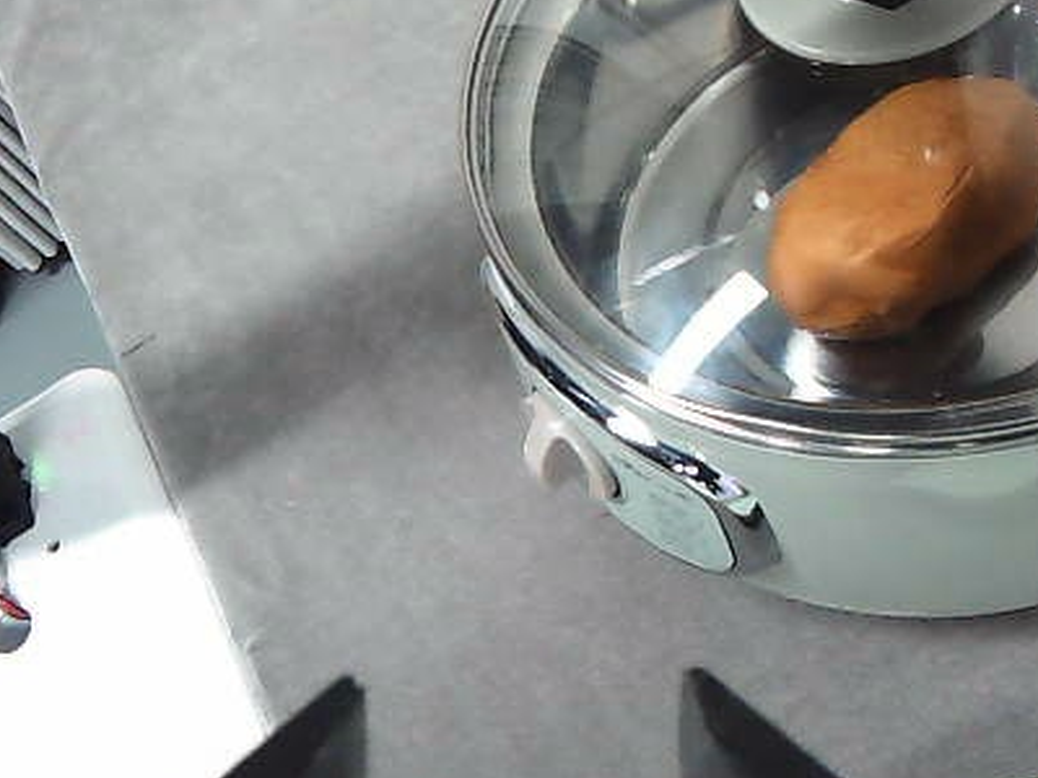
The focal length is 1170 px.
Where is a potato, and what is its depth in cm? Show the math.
Pixel: (930, 188)
Endpoints: (790, 314), (1033, 99)
Span in the image = sqrt((1033 - 790)^2 + (314 - 99)^2) = 324 px
True span: about 9.1 cm
Distance = focal length * true span / span in the image = 1170 * 9.1 / 324 = 32.9 cm
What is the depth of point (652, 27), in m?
0.402
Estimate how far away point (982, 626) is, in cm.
36.9
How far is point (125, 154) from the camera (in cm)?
59.5
